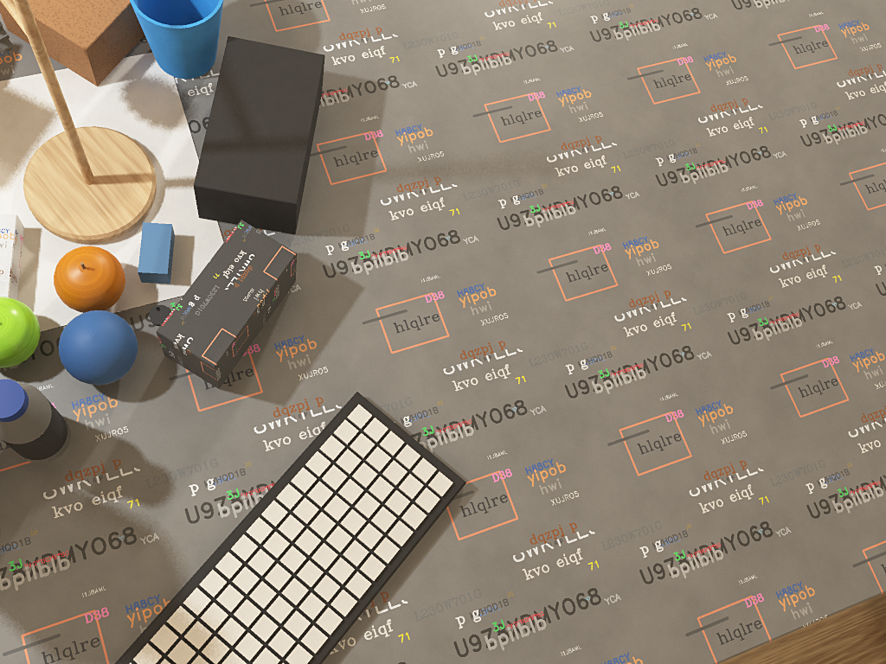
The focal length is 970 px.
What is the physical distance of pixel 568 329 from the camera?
3.145 ft

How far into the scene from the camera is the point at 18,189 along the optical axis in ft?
2.996

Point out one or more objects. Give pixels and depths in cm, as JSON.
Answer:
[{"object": "bottle", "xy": [31, 423], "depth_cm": 74.8}, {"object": "keyboard", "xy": [307, 551], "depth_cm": 83.4}]

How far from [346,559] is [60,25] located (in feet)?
1.832

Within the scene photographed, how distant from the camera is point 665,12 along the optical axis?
3.625ft

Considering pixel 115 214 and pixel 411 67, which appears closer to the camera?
pixel 115 214

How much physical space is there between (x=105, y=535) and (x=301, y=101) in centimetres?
42.9

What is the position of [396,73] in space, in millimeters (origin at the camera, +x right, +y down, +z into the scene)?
(-49, -272, 1022)

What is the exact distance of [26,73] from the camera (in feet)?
3.130

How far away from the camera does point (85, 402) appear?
2.825 ft

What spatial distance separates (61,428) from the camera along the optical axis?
0.814 metres

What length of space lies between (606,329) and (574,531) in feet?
0.666

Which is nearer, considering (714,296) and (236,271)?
(236,271)

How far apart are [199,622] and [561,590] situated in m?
0.317

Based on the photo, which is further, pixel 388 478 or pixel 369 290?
pixel 369 290

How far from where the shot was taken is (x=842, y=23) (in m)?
1.142

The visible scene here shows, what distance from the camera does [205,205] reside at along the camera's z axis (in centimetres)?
90.4

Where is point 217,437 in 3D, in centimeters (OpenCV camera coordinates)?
(-20.2, 9.5, 87.0)
